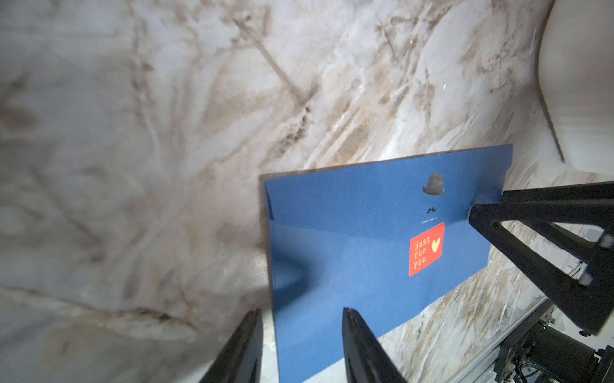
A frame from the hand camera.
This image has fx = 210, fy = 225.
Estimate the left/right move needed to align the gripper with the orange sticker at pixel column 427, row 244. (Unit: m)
Right 0.084 m.
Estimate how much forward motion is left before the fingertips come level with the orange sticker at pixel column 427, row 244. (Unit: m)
About 0.055 m.
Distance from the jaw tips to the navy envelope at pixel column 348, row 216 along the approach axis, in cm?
About 2.9 cm.
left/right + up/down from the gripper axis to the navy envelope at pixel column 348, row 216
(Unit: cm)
Right 2.2 cm and up 3.2 cm.
